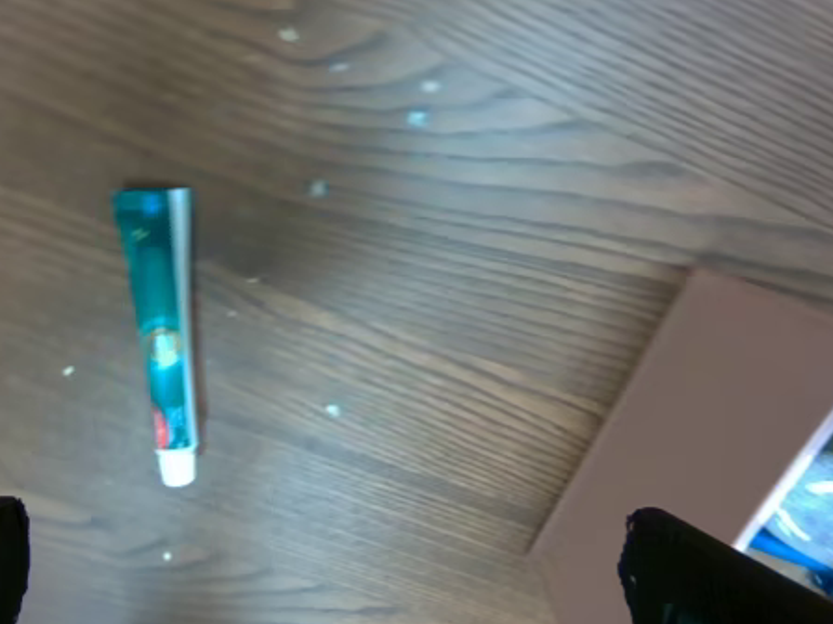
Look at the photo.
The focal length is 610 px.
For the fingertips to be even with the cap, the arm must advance 0.18 m.
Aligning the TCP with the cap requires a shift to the left.
